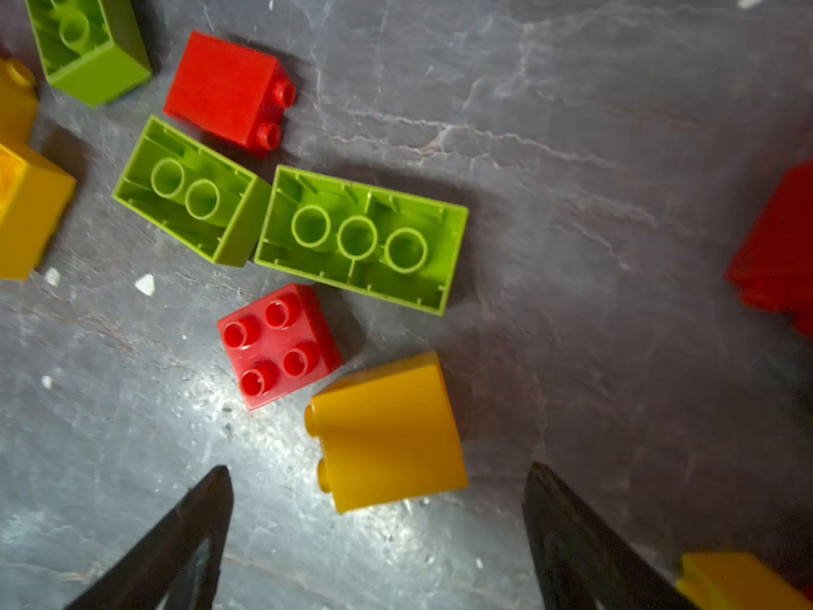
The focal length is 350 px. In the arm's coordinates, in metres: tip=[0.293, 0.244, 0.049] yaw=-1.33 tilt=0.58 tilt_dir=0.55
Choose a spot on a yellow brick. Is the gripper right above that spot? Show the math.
Yellow brick: at (380, 419)
Spot straight below the gripper: (374, 477)
Error right in the picture ≈ 0.002 m
Error up in the picture ≈ 0.016 m
Picture right, in the arm's axes = (cos(yaw), sin(yaw)) = (cos(-1.33), sin(-1.33)) = (0.238, -0.971)
Picture up, in the arm's axes = (-sin(yaw), cos(yaw)) = (0.971, 0.238)
Move = error right × picture right + error up × picture up = 0.002 × (0.238, -0.971) + 0.016 × (0.971, 0.238) = (0.016, 0.002) m
Goal = tip + move = (0.293, 0.244) + (0.016, 0.002) = (0.309, 0.246) m
Length of the move = √(0.016² + 0.002²) = 0.016 m
Lined up (within 0.02 m)? 0.016 < 0.02, so yes
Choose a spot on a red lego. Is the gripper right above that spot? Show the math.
Red lego: at (231, 91)
Spot straight below the gripper: (374, 477)
Error right in the picture ≈ -0.055 m
Error up in the picture ≈ 0.122 m
Picture right, in the arm's axes = (cos(yaw), sin(yaw)) = (cos(-1.33), sin(-1.33)) = (0.238, -0.971)
Picture up, in the arm's axes = (-sin(yaw), cos(yaw)) = (0.971, 0.238)
Move = error right × picture right + error up × picture up = -0.055 × (0.238, -0.971) + 0.122 × (0.971, 0.238) = (0.105, 0.082) m
Goal = tip + move = (0.293, 0.244) + (0.105, 0.082) = (0.398, 0.326) m
Length of the move = √(0.105² + 0.082²) = 0.133 m
Lined up (within 0.02 m)? 0.133 ≥ 0.02, so no
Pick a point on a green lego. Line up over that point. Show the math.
Green lego: at (356, 236)
Spot straight below the gripper: (374, 477)
Error right in the picture ≈ -0.008 m
Error up in the picture ≈ 0.069 m
Picture right, in the arm's axes = (cos(yaw), sin(yaw)) = (cos(-1.33), sin(-1.33)) = (0.238, -0.971)
Picture up, in the arm's axes = (-sin(yaw), cos(yaw)) = (0.971, 0.238)
Move = error right × picture right + error up × picture up = -0.008 × (0.238, -0.971) + 0.069 × (0.971, 0.238) = (0.065, 0.024) m
Goal = tip + move = (0.293, 0.244) + (0.065, 0.024) = (0.358, 0.268) m
Length of the move = √(0.065² + 0.024²) = 0.069 m
Lined up before moving (within 0.02 m)? 0.069 ≥ 0.02, so no
